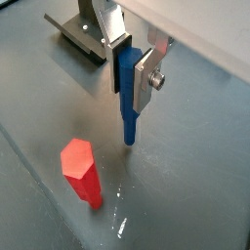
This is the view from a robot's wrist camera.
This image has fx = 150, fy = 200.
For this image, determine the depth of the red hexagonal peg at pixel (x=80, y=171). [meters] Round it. 0.10 m.
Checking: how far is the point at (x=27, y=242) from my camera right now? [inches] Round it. 6 in.
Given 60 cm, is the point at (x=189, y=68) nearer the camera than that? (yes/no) Yes.
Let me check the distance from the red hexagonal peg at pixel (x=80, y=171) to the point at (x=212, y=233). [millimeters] 166 mm.
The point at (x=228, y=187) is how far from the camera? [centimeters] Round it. 19 cm.
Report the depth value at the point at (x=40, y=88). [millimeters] 253 mm.
